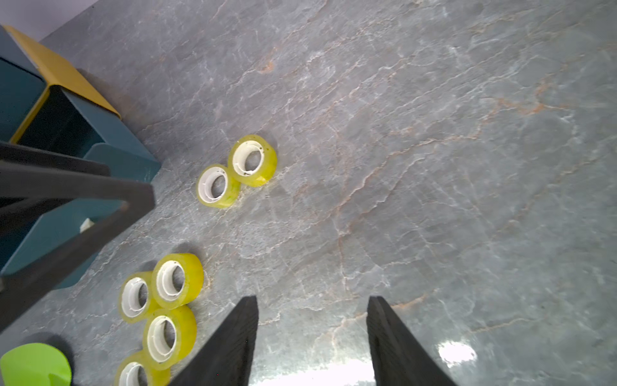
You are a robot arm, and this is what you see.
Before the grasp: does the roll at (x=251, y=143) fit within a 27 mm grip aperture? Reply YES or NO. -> NO
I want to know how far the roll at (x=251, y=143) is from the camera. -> around 226 mm
